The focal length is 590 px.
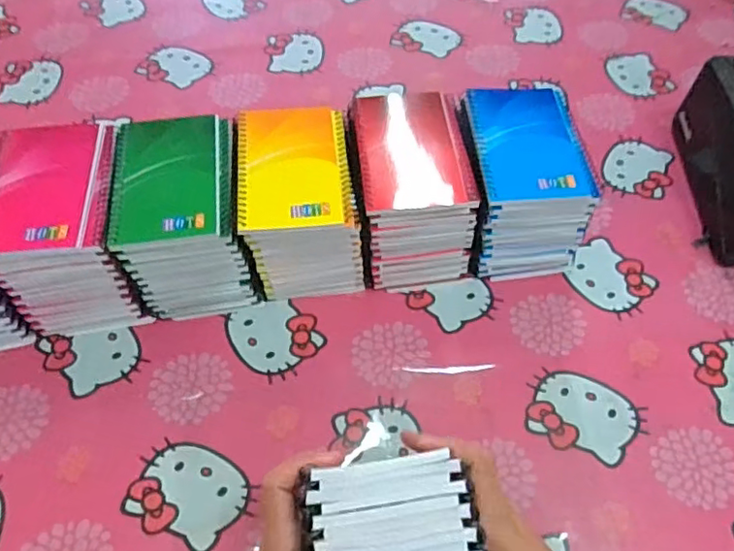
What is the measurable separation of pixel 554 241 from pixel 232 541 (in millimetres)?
358

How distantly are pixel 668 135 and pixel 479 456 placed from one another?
492mm

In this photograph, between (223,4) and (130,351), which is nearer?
(130,351)

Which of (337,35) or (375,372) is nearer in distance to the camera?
(375,372)

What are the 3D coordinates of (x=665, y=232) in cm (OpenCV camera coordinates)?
(30.0, -4.3, 59.4)

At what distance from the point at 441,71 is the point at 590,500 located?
510 millimetres

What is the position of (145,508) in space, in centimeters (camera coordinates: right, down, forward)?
(-16.6, 17.5, 44.3)

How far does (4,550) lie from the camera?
1.397 feet

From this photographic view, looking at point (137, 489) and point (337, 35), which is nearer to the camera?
point (137, 489)

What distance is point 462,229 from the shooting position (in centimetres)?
49.3

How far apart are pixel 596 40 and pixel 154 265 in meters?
0.63

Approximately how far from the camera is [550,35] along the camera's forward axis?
772 mm

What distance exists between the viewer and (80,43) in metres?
0.75

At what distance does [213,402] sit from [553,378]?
0.29m

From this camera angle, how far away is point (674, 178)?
0.63m

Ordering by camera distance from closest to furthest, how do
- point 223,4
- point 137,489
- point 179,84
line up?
point 137,489 → point 179,84 → point 223,4

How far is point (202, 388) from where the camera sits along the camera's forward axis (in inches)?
19.58

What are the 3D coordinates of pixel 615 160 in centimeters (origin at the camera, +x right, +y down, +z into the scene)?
(27.1, -12.6, 64.6)

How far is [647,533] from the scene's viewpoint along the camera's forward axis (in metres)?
0.44

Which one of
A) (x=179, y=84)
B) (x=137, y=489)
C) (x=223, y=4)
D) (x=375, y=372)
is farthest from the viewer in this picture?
(x=223, y=4)

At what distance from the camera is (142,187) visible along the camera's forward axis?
18.35 inches

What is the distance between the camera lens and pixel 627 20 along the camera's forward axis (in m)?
0.79

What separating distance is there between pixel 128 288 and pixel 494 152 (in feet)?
1.06
